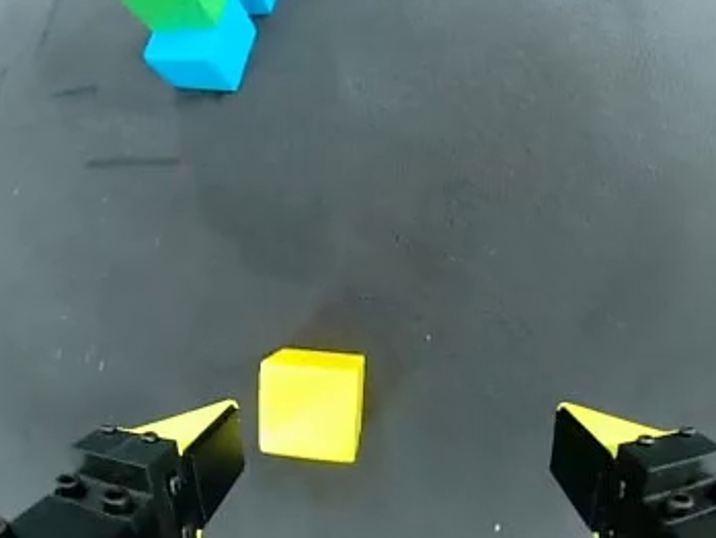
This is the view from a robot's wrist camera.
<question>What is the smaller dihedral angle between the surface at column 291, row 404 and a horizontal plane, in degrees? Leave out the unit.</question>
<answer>2</answer>
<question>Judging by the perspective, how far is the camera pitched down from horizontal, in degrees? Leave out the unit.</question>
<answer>85</answer>
